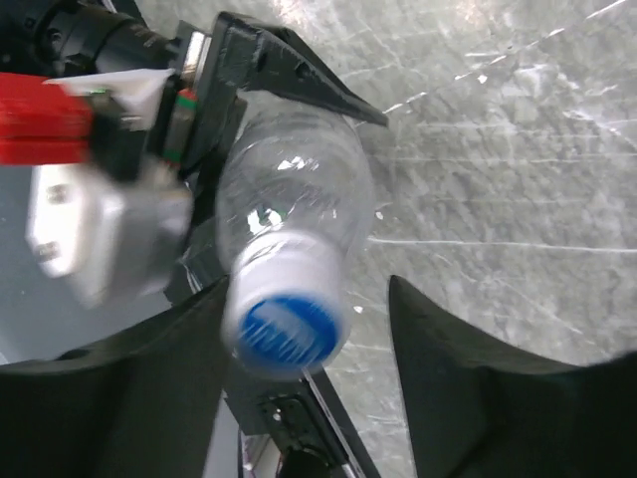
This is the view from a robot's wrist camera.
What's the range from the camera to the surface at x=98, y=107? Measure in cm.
10 cm
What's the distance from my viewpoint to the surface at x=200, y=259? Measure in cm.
45 cm
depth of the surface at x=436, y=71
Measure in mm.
313 mm
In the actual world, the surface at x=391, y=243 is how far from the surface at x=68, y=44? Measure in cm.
29 cm
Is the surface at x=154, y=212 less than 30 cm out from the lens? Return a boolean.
true
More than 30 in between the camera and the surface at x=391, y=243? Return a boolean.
false
